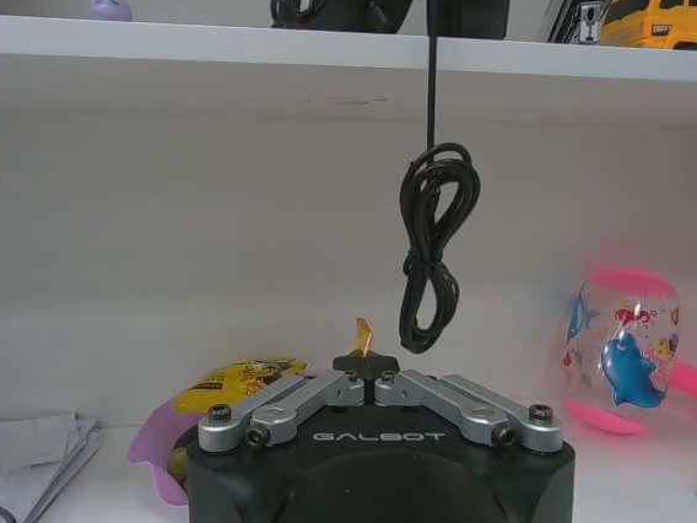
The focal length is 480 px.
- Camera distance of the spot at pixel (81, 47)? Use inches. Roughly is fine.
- 9 inches
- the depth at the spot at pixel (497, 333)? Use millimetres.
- 570 millimetres
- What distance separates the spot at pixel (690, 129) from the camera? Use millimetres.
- 563 millimetres
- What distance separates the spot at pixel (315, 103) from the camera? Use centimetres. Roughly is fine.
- 40 centimetres
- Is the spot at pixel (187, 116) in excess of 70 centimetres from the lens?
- nope
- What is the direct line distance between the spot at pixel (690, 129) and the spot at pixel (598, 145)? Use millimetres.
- 118 millimetres
